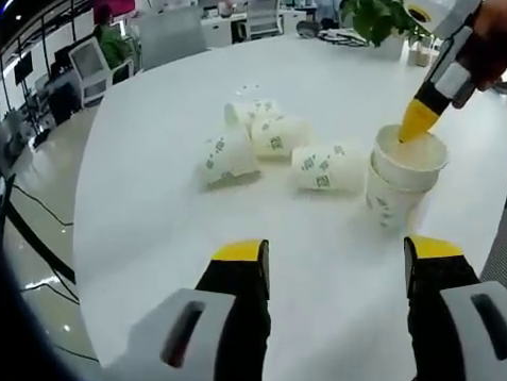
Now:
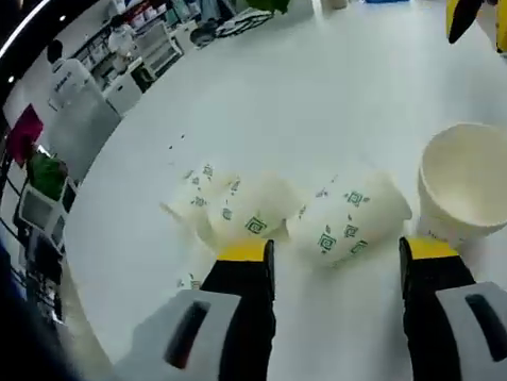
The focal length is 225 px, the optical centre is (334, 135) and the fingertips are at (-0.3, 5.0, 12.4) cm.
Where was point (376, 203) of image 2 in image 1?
[348, 161]
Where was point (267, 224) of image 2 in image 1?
[283, 145]
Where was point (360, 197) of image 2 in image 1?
[341, 150]
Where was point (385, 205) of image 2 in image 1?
[352, 166]
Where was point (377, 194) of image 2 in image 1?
[351, 156]
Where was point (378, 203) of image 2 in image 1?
[349, 162]
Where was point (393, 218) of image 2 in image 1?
[355, 179]
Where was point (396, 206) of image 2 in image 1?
[357, 170]
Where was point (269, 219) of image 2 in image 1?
[286, 143]
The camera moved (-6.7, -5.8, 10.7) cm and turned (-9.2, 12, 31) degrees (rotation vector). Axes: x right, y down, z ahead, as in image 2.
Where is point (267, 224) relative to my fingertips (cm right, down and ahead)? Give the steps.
Same point in image 1: (283, 145)
Lens distortion: too large to triangulate
Depth by eye ≈ 17.9 cm
Right of the camera ≈ -5.8 cm
Down from the camera ≈ 7.6 cm
From the fingertips = (right, down, depth) - fingertips = (-5.8, 7.6, 17.9) - (-0.3, 5.0, 12.4) = (-5.5, 2.6, 5.5) cm
Is that point where the fingertips would close? no
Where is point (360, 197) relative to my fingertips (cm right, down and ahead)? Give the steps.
Same point in image 1: (341, 150)
Lens distortion: small
Corrected for the turn = (341, 150) rotated by (9.2, -12, -31) degrees = (293, 122)
Shift in y = 122 - 197 = -75 px
Pixels from centre = 122 - 135 = -13 px
Depth = (focal length × move down - pixels from centre × move ahead) / shift = (225 × (-5.8) - (-13) × 10.7) / (-75) = (-1305 - (-139.1)) / (-75) = -1165.9 / (-75) = 15.5 cm
Right of the camera ≈ 1.9 cm
Down from the camera ≈ 4.4 cm
From the fingertips = (right, down, depth) - fingertips = (1.9, 4.4, 15.5) - (-0.3, 5.0, 12.4) = (2.2, -0.6, 3.1) cm
Is that point where the fingertips would close? no
